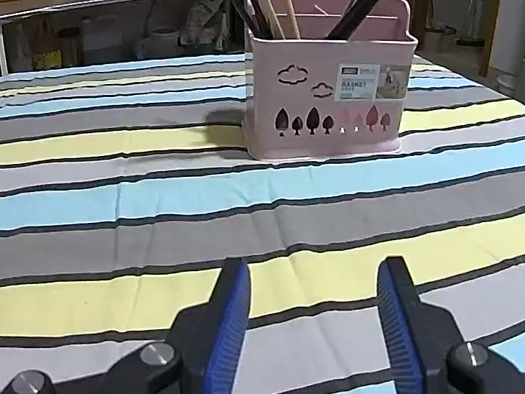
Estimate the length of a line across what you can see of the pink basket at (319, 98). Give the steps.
True span ≈ 14.3 cm
Edges: (246, 72), (408, 78)
Apparent span = √((408 − 246)² + (78 − 72)²) = 162 px
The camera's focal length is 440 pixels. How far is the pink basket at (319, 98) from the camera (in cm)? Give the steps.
Distance = focal length × true span ÷ apparent span = 440 × 14.3 ÷ 162 = 38.8 cm
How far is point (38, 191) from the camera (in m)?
0.31
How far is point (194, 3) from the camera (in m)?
1.65
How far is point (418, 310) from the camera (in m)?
0.09
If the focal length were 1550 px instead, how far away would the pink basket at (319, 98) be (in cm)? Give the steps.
Distance = focal length × true span ÷ apparent span = 1550 × 14.3 ÷ 162 = 136.8 cm
